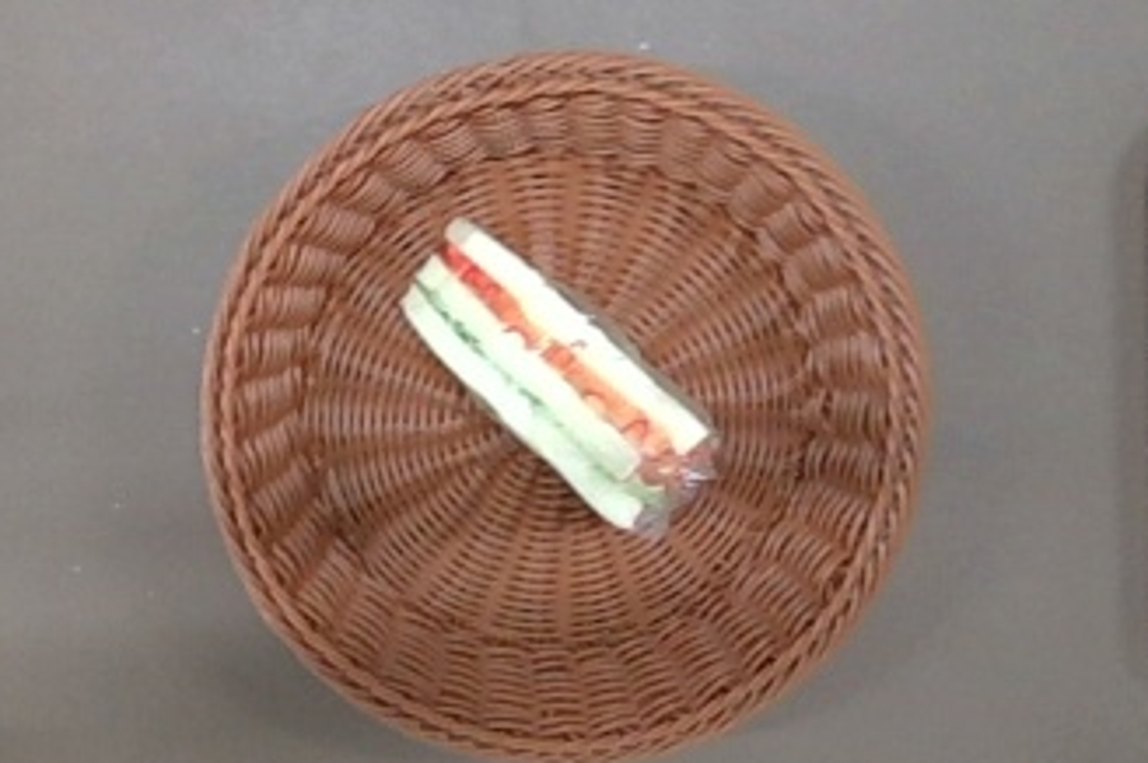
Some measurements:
breadth of the round reddish-brown basket ... 29 cm
depth reading for the sandwich ... 50 cm
the round reddish-brown basket depth estimate ... 60 cm
the sandwich width across ... 5 cm
